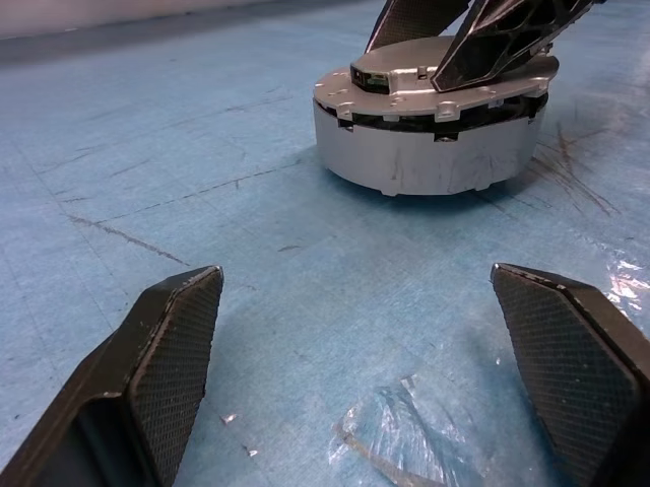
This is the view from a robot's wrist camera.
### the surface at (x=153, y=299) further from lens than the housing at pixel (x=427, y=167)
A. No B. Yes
A.

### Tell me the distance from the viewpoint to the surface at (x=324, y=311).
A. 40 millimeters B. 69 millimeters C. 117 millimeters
C.

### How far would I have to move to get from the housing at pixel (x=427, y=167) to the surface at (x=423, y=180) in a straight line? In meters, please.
0.005 meters

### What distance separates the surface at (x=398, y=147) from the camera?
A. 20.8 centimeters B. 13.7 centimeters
B.

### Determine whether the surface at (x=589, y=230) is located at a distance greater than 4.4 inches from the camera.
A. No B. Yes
B.

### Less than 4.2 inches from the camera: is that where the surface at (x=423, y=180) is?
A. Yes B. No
B.

